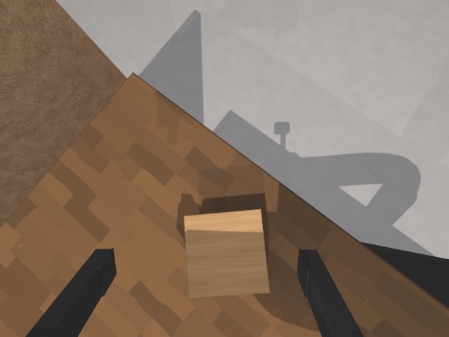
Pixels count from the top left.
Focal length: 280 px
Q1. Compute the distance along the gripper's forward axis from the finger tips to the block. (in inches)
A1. 2.1 inches ahead.

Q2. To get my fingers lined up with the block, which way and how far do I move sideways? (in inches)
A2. Looks like 0.4 inches right.

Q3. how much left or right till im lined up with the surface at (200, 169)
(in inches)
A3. That's 0.6 inches left.

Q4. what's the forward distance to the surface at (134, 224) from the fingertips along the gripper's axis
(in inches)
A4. Looks like 4.7 inches.

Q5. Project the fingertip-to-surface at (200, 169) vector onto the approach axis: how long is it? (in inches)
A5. 5.4 inches along the approach axis.

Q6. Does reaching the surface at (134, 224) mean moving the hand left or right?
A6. Left, I think.

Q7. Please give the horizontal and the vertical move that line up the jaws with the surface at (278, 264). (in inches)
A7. Adjust 2.2 inches right and 2.6 inches down.

